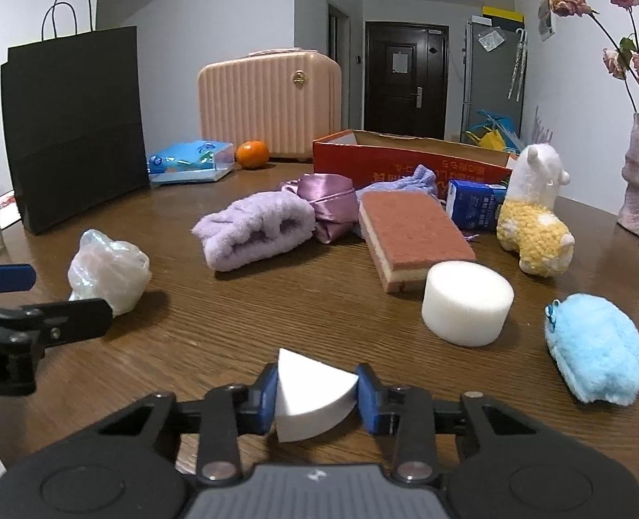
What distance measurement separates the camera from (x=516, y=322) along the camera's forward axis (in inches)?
8.23

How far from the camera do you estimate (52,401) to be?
0.137 m

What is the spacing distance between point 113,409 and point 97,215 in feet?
1.341

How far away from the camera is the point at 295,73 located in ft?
1.893

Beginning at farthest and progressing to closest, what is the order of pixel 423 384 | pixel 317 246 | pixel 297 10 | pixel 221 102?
pixel 297 10
pixel 221 102
pixel 317 246
pixel 423 384

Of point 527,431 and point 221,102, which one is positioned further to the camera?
point 221,102

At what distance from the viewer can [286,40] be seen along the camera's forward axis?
2435 mm

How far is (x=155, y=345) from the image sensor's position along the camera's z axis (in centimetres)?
18.9

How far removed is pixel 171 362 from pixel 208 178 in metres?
0.425

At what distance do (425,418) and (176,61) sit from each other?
3820 mm

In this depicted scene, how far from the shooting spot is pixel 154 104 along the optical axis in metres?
3.156

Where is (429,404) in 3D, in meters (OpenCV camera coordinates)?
(0.031, 0.039, 0.082)

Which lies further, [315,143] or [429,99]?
[429,99]

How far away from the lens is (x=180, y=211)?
1.370ft

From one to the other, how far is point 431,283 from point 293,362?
0.108 meters

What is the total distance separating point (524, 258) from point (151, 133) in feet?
13.244

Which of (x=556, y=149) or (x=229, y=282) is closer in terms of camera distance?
(x=229, y=282)

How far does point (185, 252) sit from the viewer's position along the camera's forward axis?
30.6cm

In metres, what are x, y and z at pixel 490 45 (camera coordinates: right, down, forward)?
(1.489, -1.939, 2.216)

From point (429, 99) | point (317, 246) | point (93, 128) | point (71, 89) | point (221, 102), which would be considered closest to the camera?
point (317, 246)

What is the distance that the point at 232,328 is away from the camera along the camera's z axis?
0.675 ft

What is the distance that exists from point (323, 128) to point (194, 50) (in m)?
3.069

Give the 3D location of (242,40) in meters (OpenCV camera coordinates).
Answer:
(-0.691, -2.043, 2.534)
